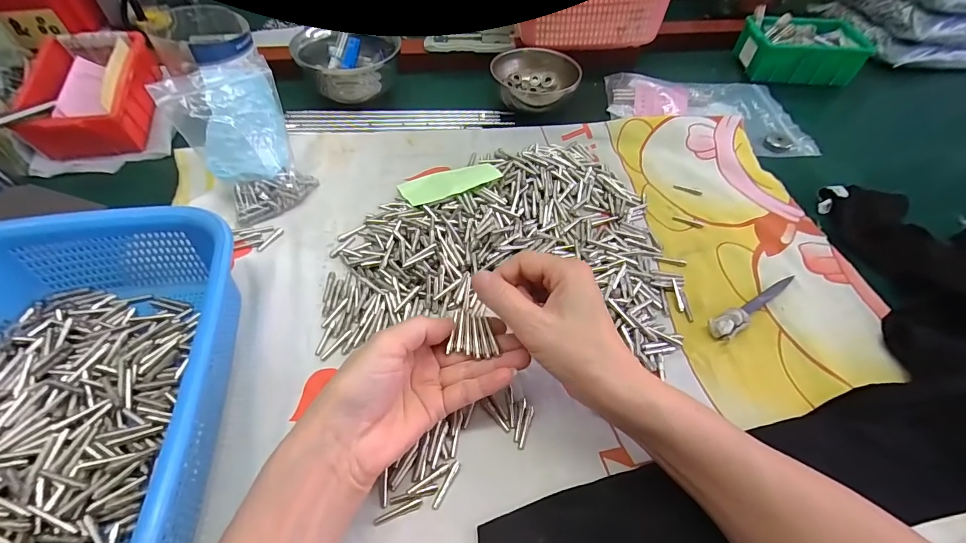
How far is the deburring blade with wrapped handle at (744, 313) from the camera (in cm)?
34.1
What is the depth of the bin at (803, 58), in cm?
57.7
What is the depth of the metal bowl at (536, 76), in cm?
51.0
